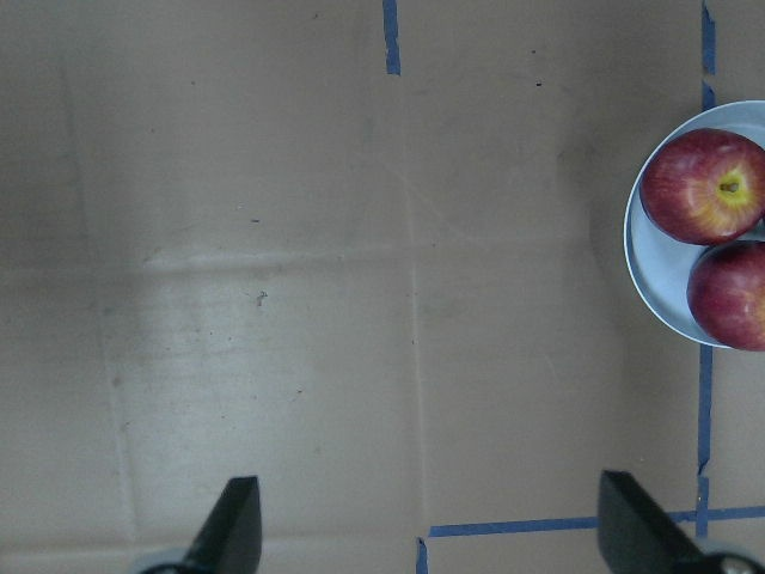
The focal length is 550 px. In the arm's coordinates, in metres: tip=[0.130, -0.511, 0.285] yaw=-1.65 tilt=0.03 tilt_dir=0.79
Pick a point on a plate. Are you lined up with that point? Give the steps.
Plate: pixel (660, 262)
Where the gripper would land: (408, 332)
Gap right in the image ~ 0.195 m
Gap up in the image ~ 0.055 m
Image right, in the arm's axes = (cos(yaw), sin(yaw)) = (cos(-1.65), sin(-1.65)) = (-0.079, -0.997)
Image up, in the arm's axes = (-sin(yaw), cos(yaw)) = (0.997, -0.079)
Move = gap right * image right + gap up * image up = 0.195 * (-0.079, -0.997) + 0.055 * (0.997, -0.079) = (0.039, -0.199) m
New position = tip + move = (0.130, -0.511) + (0.039, -0.199) = (0.169, -0.710) m
Length of the move = sqrt(0.039**2 + (-0.199)**2) = 0.203 m
Lined up (within 0.02 m)? 0.203 >= 0.02, so no
